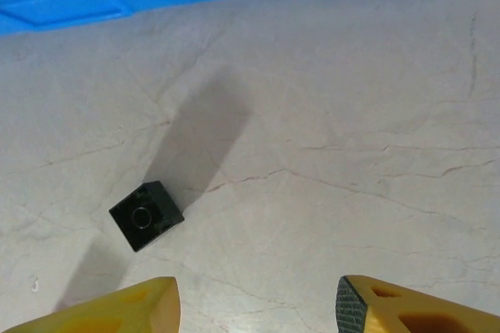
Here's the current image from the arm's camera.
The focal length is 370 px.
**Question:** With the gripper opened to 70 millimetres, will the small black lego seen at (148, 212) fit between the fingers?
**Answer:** yes

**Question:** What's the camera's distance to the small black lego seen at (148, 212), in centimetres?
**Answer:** around 22.3 centimetres

